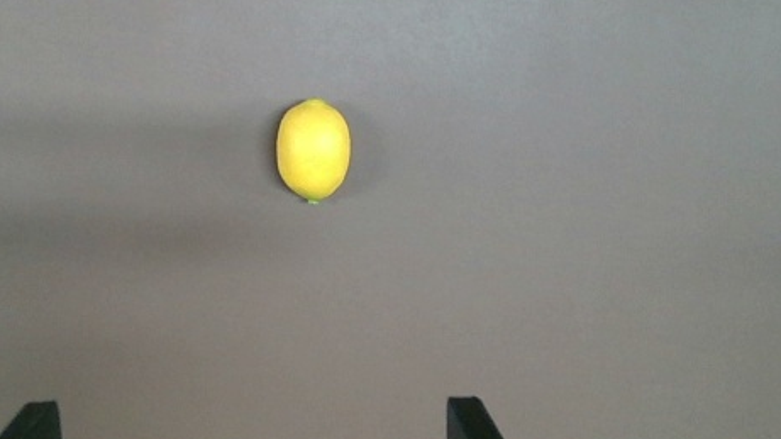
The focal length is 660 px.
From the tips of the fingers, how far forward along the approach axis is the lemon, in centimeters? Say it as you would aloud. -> thirty-seven centimetres
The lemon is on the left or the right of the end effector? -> right
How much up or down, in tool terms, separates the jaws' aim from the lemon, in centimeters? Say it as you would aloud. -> up four centimetres
